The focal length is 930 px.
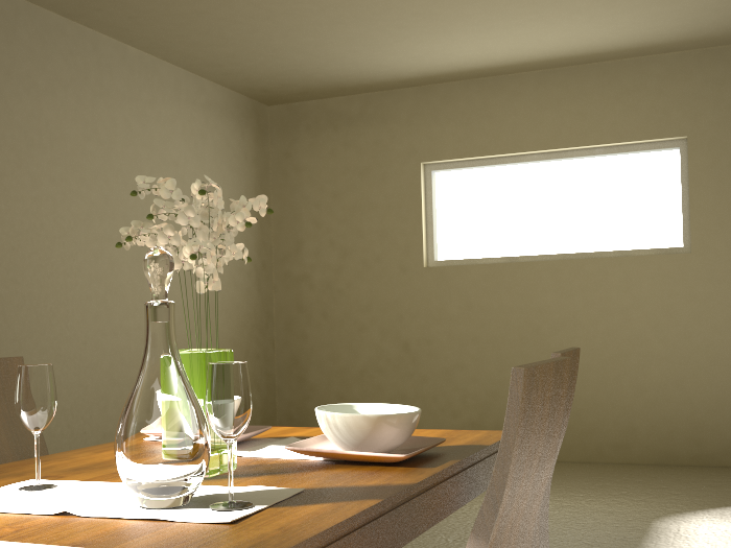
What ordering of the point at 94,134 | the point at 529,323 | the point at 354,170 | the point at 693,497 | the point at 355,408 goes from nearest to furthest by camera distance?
the point at 355,408, the point at 693,497, the point at 94,134, the point at 529,323, the point at 354,170

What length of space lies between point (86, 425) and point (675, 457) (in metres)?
4.10

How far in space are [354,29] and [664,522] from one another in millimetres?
3538

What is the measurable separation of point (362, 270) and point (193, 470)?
619cm

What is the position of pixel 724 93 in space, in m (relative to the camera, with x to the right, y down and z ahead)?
(2.55, -1.28, 6.65)

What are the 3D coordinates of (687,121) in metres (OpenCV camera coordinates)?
(2.32, -1.10, 6.74)

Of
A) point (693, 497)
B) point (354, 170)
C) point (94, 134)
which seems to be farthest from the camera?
point (354, 170)

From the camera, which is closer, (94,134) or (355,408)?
(355,408)

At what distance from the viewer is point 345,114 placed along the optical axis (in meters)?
7.77

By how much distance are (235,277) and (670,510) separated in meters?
3.77

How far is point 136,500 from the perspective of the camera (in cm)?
149

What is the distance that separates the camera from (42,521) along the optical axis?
4.68 ft

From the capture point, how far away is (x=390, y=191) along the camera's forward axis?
7589 mm

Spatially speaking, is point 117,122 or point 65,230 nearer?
point 65,230

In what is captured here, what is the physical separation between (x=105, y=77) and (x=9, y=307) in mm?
1728

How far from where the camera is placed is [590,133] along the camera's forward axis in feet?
23.0

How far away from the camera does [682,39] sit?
648 cm

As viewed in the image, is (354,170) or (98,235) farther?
(354,170)

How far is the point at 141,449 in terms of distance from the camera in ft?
4.74

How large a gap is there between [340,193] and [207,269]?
595 cm

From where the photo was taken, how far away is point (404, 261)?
752cm

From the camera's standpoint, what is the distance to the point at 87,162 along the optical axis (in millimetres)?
5768

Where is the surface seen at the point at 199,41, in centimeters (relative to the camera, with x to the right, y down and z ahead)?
(-110, -154, 619)
